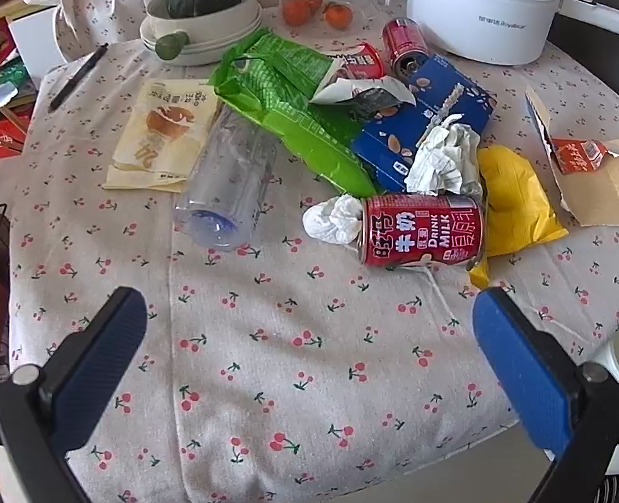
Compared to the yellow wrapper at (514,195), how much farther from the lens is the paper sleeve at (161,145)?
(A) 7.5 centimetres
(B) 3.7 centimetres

(A) 7.5 centimetres

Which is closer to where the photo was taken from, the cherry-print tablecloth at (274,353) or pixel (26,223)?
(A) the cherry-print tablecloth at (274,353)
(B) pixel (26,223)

(A) the cherry-print tablecloth at (274,353)

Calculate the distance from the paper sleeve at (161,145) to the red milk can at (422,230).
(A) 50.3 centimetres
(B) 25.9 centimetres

(B) 25.9 centimetres

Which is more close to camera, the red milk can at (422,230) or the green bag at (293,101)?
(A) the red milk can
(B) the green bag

(A) the red milk can

